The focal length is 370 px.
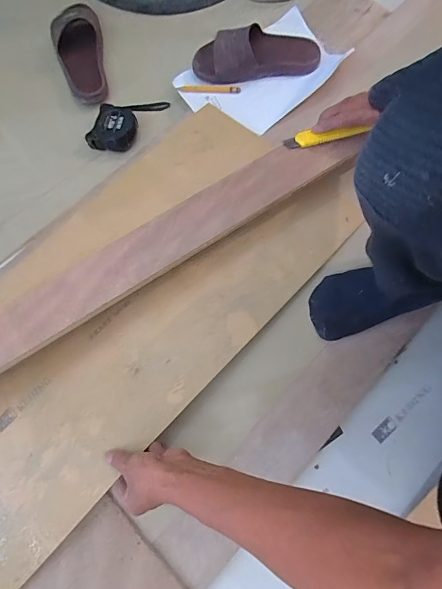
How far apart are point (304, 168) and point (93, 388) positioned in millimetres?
450

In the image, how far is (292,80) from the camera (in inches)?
28.87

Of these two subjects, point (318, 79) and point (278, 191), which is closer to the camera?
point (278, 191)

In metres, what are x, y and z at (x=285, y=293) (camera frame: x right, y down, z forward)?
(0.097, 0.000, 0.582)

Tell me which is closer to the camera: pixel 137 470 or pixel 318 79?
pixel 137 470

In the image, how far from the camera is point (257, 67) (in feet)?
2.331

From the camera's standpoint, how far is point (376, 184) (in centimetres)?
27.1

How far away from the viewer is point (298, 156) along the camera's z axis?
1.940 ft

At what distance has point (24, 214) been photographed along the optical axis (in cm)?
67.5

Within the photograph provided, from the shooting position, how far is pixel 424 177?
0.784 ft

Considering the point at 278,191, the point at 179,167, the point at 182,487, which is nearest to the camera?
the point at 182,487

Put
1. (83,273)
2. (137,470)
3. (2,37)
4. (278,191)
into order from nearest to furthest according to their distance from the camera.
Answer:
(137,470)
(83,273)
(278,191)
(2,37)

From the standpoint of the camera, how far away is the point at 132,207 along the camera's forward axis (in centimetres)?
63.8

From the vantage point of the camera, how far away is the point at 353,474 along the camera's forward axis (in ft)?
1.786

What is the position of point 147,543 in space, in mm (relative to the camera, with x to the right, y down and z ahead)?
(-98, 334, 477)

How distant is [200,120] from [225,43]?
0.137m

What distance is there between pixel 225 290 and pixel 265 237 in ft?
0.384

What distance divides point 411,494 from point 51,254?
0.647 metres

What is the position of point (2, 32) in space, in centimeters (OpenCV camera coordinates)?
(-54.4, -64.9, 91.3)

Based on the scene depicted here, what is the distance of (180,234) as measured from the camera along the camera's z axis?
1.724 feet

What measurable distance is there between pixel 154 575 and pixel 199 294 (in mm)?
382

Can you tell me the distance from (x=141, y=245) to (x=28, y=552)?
1.400ft

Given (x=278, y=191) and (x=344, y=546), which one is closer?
(x=344, y=546)
